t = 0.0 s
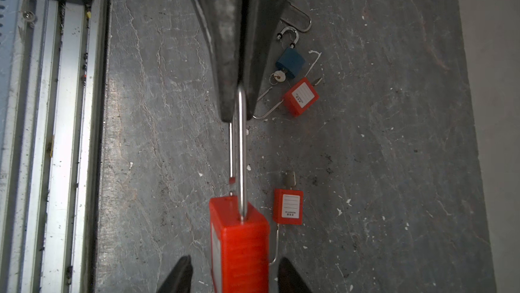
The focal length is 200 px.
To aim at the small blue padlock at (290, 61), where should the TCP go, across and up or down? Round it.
right by 9 cm and up by 6 cm

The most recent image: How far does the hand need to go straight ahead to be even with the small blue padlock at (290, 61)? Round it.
approx. 28 cm

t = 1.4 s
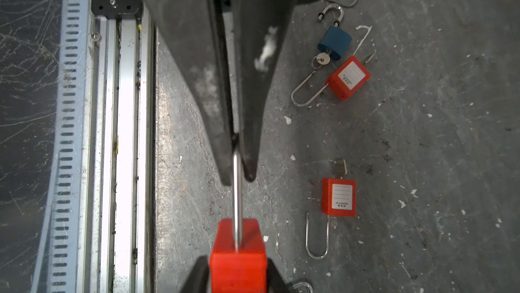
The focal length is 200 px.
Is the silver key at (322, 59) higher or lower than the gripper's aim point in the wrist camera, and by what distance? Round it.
up by 7 cm

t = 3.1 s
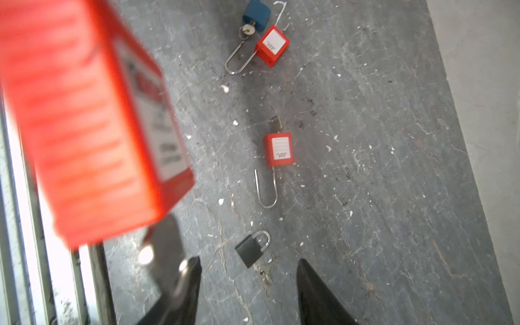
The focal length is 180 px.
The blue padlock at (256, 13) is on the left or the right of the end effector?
right

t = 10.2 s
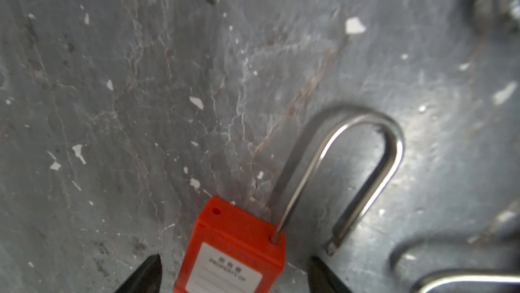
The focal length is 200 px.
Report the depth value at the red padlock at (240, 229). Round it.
approx. 8 cm

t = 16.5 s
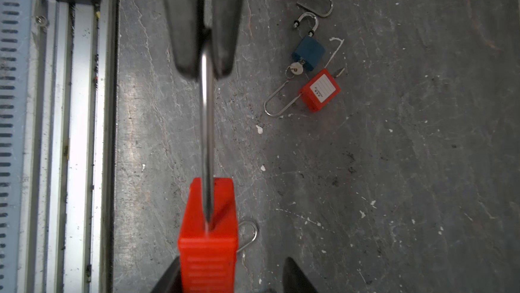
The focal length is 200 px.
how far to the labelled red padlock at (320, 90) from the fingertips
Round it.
approx. 26 cm

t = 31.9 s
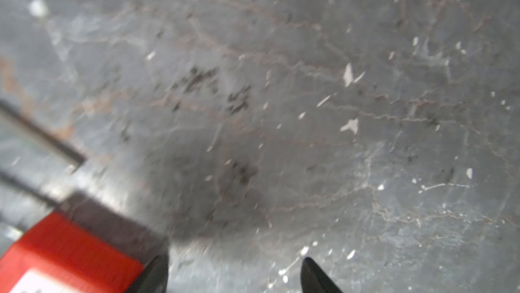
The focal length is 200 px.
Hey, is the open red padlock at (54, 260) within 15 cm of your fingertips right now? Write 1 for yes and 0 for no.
1

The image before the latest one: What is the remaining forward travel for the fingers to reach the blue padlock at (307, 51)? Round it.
approx. 26 cm

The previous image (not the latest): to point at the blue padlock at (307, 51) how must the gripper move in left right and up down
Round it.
right by 11 cm and up by 8 cm

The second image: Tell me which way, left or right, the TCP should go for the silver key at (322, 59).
right

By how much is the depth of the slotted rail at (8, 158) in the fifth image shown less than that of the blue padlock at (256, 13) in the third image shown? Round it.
5 cm

